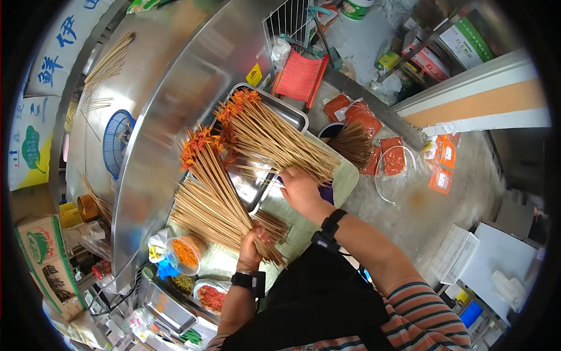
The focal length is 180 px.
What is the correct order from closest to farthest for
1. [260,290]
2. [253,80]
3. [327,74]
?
[260,290], [253,80], [327,74]

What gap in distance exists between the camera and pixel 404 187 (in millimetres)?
1083

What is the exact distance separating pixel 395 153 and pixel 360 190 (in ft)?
1.21

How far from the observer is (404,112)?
0.96 meters

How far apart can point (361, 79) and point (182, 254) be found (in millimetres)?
1718

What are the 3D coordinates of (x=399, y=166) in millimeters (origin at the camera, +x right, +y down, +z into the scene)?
(826, -55, 1072)

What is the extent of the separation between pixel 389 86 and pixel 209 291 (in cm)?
181.8

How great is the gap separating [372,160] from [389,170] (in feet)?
0.51

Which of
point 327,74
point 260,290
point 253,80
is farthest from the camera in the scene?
point 327,74

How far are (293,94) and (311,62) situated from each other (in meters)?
0.20

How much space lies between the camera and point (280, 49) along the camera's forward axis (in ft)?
2.02

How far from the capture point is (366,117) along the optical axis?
3.380 feet

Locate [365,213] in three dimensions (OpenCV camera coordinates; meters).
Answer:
(0.582, 0.276, 1.140)

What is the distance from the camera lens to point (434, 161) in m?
1.02

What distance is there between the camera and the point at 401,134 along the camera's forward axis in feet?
3.48

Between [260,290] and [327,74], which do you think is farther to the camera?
[327,74]

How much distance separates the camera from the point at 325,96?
1065 mm

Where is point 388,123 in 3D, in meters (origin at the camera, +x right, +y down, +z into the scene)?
(0.734, -0.351, 1.051)

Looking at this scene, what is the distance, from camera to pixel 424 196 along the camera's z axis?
41.39 inches

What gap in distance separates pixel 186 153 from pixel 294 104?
84.4cm

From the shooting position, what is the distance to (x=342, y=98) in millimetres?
1055

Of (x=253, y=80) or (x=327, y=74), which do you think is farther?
(x=327, y=74)
